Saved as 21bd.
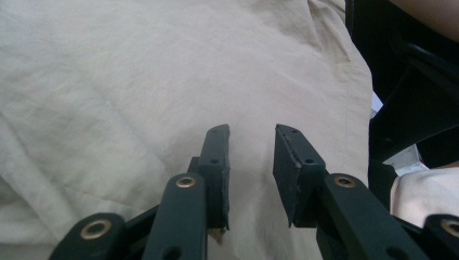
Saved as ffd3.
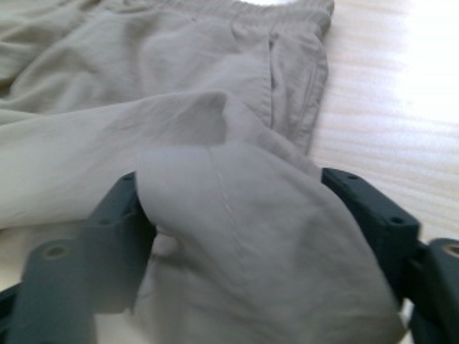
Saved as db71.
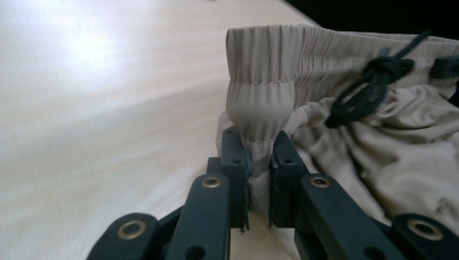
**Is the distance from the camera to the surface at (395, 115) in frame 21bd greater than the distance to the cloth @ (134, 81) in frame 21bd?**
Yes

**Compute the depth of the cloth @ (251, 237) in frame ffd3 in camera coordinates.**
7.5 cm

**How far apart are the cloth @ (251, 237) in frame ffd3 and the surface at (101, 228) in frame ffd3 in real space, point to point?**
3.5 cm

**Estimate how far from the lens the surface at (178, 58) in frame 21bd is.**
16.0 cm

